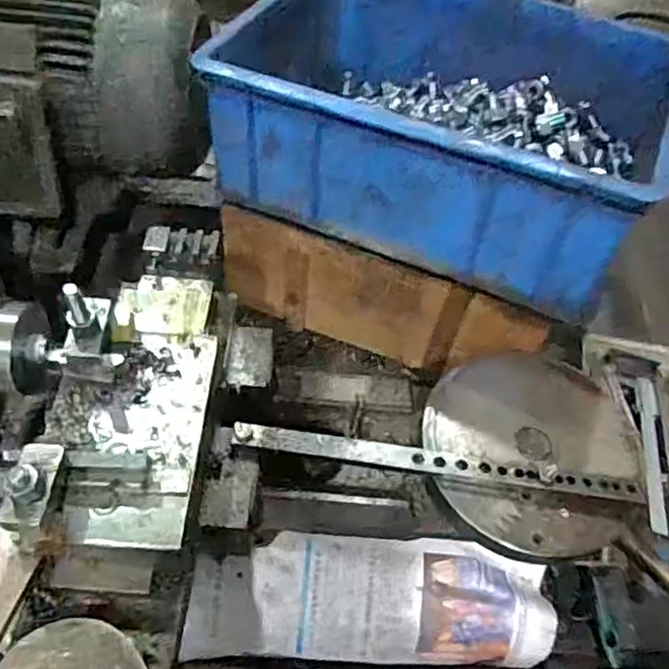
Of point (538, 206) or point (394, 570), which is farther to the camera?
point (394, 570)

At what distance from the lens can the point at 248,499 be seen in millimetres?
506

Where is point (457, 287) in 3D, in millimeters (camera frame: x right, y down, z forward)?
(117, -44, 628)

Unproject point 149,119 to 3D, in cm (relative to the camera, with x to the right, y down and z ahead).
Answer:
(-18.8, -21.7, 67.4)

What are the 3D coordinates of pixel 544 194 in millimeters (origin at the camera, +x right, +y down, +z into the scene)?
(163, -108, 517)

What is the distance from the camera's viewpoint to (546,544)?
510mm

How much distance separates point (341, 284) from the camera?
699 mm

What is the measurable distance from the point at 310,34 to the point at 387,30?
0.086 m

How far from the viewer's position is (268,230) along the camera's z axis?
68.3 cm

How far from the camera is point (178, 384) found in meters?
0.499

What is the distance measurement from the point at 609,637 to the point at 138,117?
2.216ft

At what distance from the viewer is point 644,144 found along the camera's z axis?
68.5cm

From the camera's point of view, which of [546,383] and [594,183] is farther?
[546,383]

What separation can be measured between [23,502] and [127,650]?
115 mm

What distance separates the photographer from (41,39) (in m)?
0.641

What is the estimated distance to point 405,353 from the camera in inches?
29.29

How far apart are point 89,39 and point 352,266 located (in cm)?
33.6

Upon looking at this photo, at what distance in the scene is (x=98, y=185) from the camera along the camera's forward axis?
742mm

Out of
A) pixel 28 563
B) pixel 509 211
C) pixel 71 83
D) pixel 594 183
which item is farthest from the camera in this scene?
pixel 71 83

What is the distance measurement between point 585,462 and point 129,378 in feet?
1.228

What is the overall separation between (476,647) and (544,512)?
0.150 metres

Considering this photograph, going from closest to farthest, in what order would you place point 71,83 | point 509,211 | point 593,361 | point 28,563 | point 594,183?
point 28,563 → point 594,183 → point 509,211 → point 71,83 → point 593,361

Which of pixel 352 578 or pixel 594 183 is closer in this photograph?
pixel 594 183
